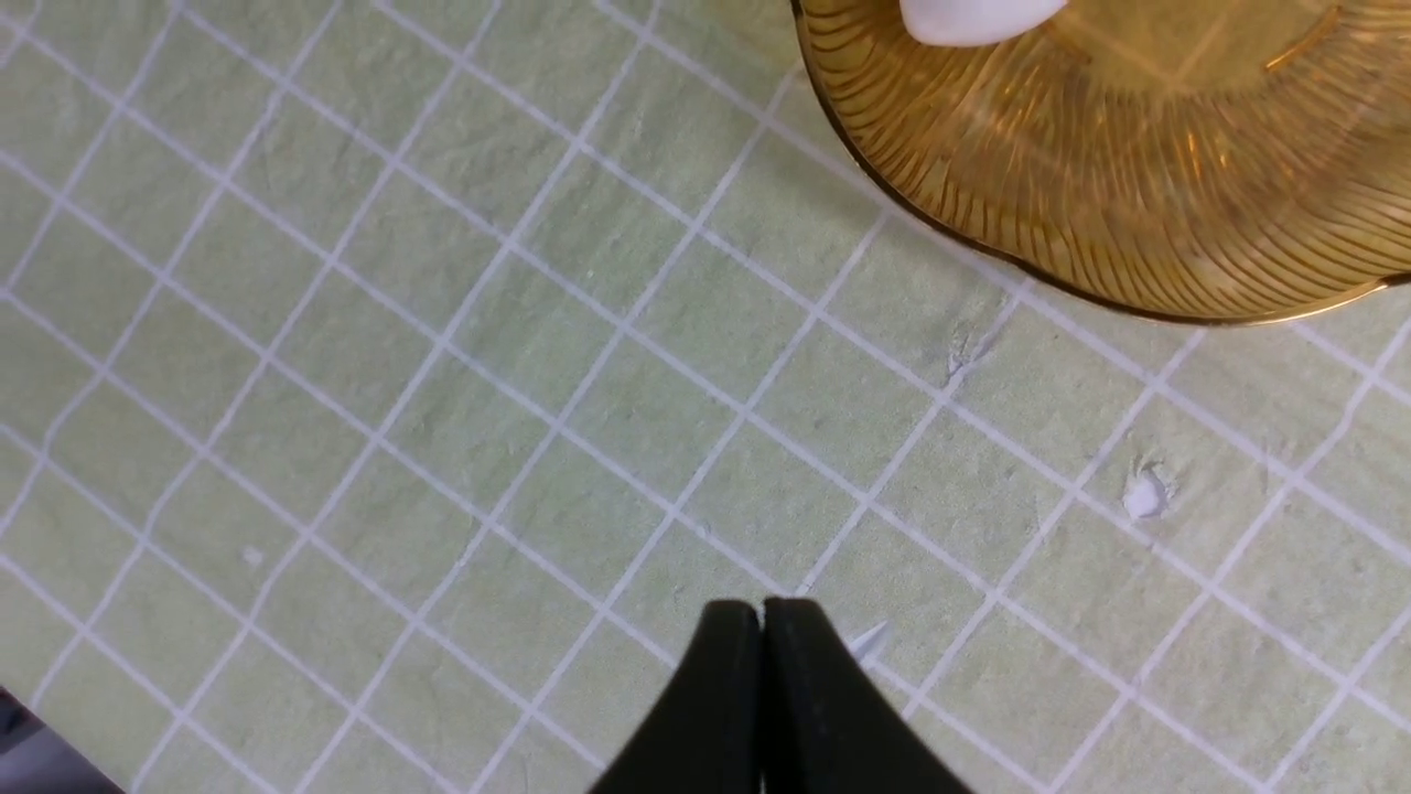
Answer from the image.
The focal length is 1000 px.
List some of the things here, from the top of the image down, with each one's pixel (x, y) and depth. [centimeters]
- amber glass bowl: [1195, 161]; 30.0 cm
- white object: [1146, 495]; 30.3 cm

